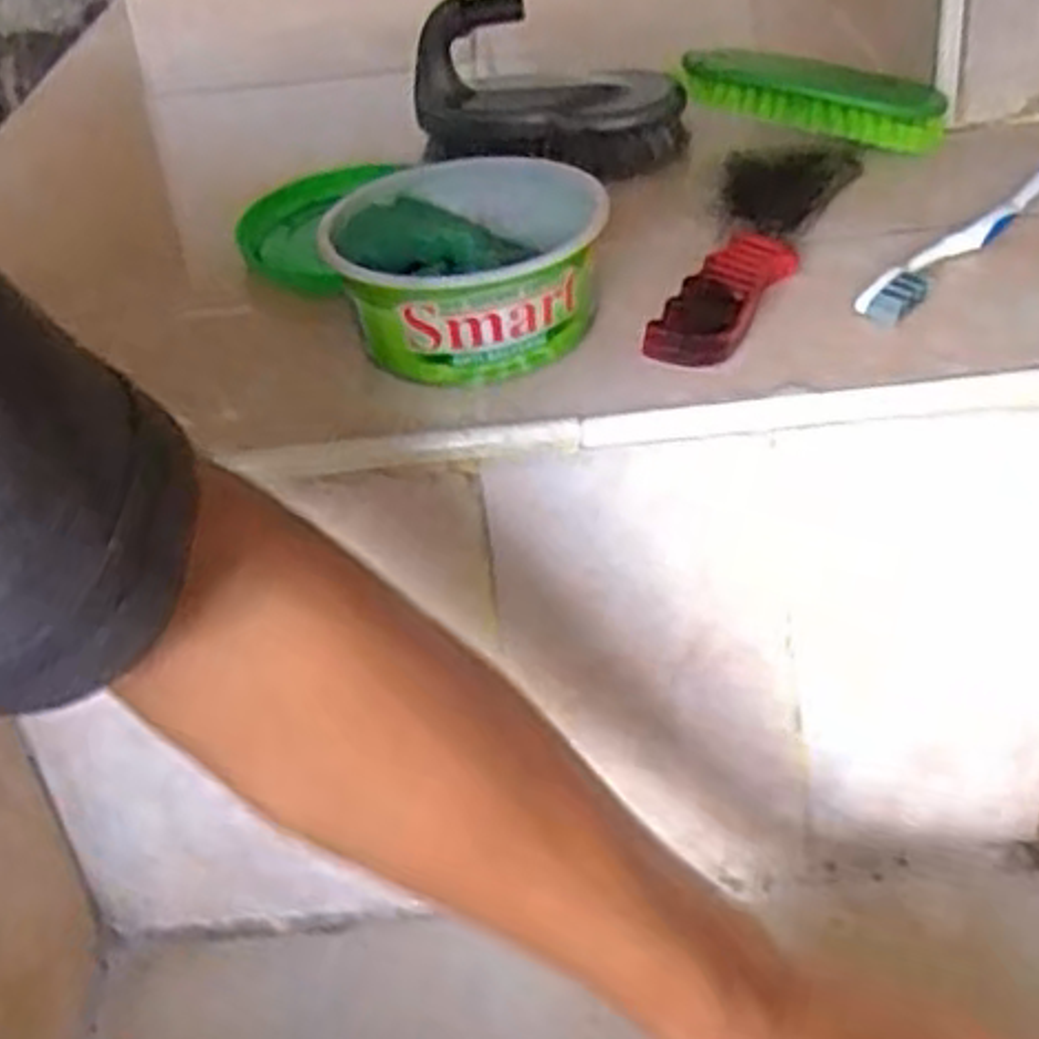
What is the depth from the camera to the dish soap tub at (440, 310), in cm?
49.8
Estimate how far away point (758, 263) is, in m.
0.512
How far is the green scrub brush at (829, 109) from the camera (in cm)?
61.1
